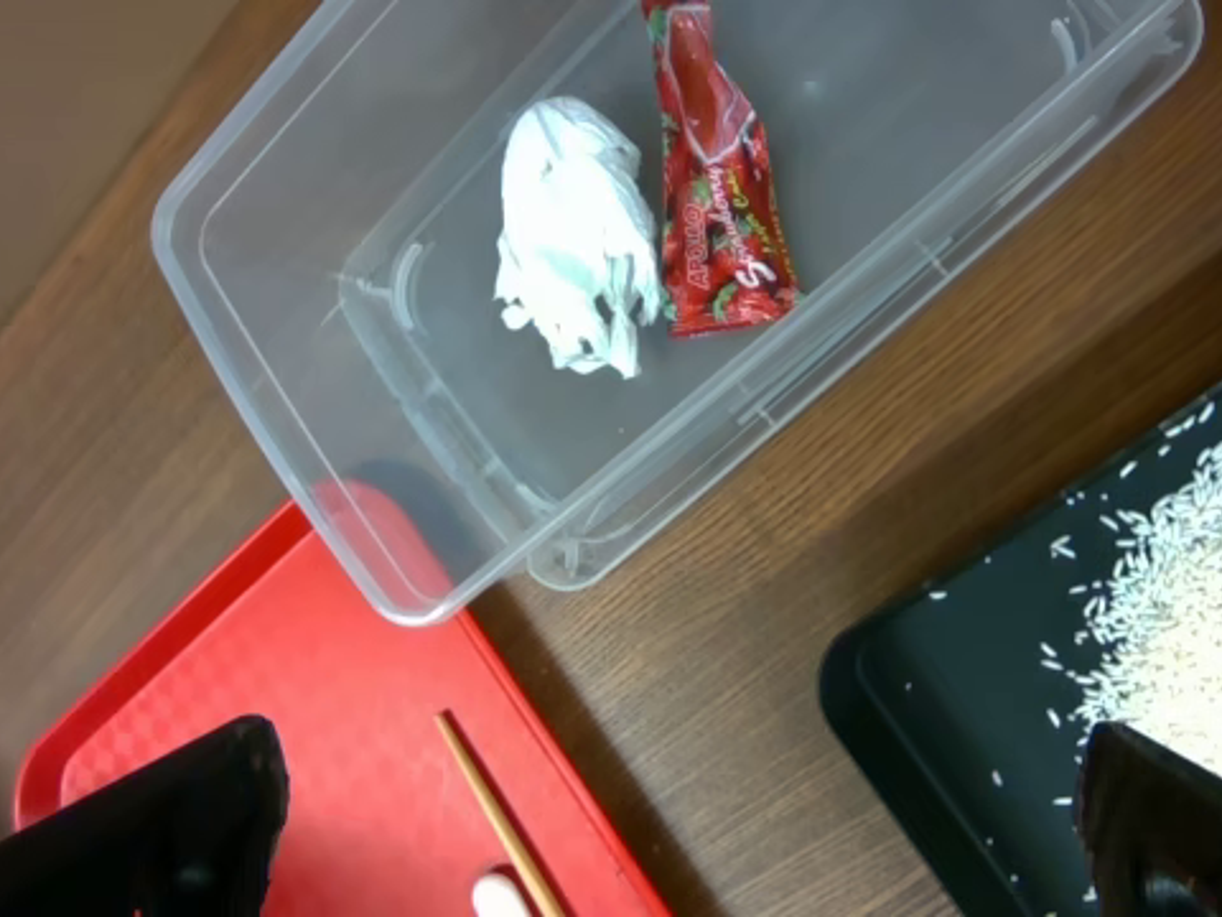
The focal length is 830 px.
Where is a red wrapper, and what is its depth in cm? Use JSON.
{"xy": [729, 271], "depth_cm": 31.1}
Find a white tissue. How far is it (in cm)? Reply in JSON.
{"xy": [576, 227], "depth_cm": 31.9}
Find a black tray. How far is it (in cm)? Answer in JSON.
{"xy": [938, 686], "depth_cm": 30.5}
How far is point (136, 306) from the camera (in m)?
0.429
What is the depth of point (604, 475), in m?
0.239
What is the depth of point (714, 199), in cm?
31.3
